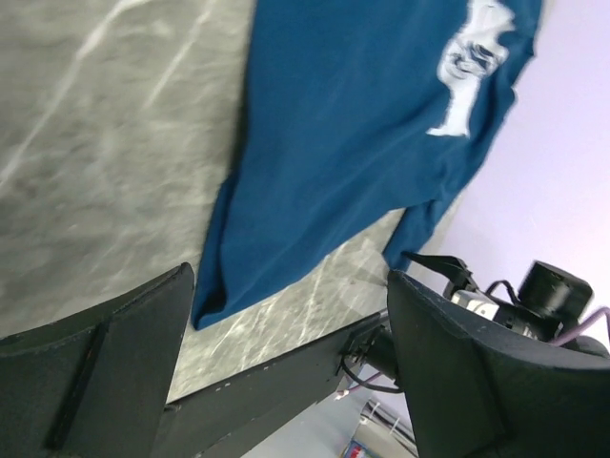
estimated depth of the surface at [106, 152] (millimeters)	149
the surface at [164, 329] depth (from camera) (millimeters)	118
the surface at [271, 292] depth estimate (millimeters)	283
